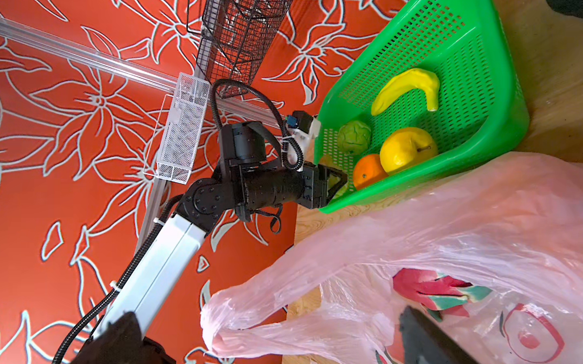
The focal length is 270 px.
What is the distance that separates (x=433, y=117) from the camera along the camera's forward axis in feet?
1.479

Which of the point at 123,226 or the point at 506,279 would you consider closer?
the point at 506,279

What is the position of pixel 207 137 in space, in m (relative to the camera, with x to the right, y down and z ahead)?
(-0.276, -0.136, 0.858)

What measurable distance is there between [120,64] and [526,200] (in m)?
0.946

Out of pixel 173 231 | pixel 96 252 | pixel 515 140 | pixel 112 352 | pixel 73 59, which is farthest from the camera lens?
pixel 73 59

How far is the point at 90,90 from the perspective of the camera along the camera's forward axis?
73.8 cm

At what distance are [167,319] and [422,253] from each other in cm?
69.8

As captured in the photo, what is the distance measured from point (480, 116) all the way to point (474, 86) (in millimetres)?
47

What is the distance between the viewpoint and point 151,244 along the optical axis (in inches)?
14.34

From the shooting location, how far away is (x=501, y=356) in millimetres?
311

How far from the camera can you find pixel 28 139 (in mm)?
648

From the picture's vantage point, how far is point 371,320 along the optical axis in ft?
0.919

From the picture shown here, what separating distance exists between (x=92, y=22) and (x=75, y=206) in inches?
17.52

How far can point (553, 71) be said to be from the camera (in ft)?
1.049

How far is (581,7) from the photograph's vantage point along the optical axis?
0.911 feet

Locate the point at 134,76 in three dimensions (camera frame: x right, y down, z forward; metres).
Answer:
(-0.485, -0.305, 0.790)

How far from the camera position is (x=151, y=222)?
720 millimetres

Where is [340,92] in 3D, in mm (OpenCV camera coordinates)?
(102, -180, 581)

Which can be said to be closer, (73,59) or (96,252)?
(96,252)

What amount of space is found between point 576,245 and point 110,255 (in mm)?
821

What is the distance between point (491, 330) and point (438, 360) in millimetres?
320

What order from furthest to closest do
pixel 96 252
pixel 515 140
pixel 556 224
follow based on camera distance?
pixel 96 252 > pixel 515 140 > pixel 556 224

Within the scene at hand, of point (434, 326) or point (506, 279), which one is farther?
point (506, 279)
